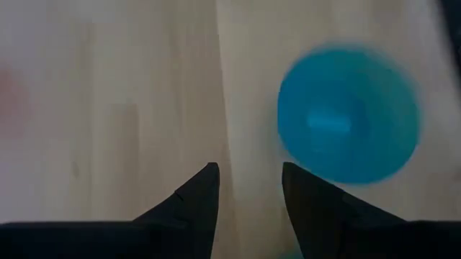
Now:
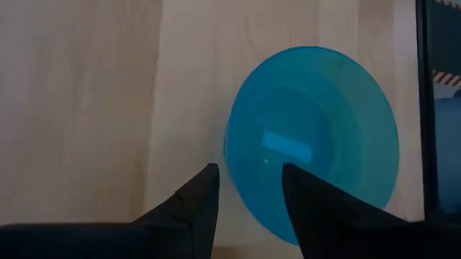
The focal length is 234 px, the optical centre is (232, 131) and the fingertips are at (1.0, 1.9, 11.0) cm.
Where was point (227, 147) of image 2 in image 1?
[281, 136]
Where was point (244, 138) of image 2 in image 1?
[292, 127]
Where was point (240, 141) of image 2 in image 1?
[290, 130]
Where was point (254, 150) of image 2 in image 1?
[303, 134]
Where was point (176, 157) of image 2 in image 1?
[248, 150]
